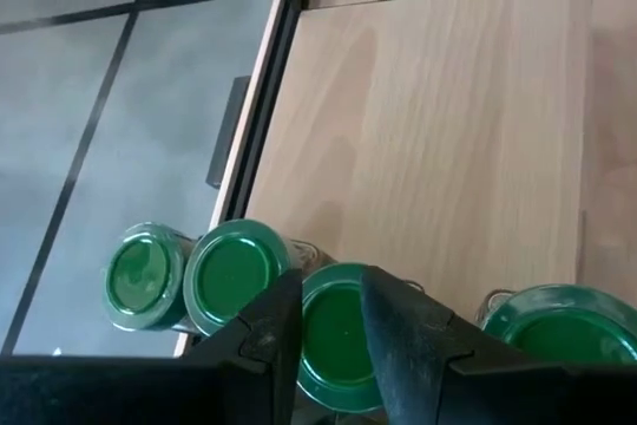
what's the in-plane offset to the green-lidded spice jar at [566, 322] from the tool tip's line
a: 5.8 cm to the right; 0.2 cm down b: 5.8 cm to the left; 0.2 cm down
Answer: a
